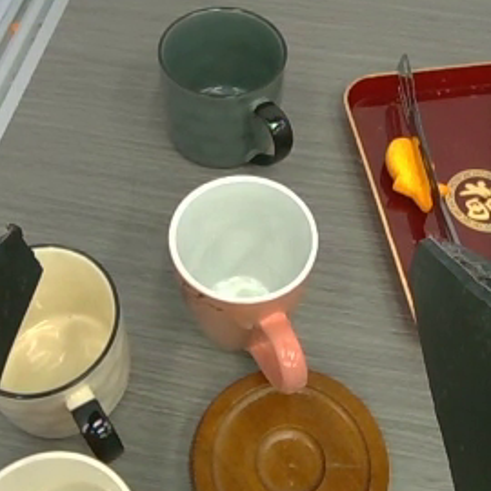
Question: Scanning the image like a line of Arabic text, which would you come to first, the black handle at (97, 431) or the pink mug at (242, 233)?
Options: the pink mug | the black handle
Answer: the pink mug

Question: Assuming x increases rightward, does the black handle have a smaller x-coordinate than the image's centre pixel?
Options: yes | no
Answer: yes

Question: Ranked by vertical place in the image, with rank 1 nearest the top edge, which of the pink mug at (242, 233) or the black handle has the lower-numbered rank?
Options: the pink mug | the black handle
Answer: the pink mug

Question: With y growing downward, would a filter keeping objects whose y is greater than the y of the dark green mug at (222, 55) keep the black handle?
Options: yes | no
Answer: yes

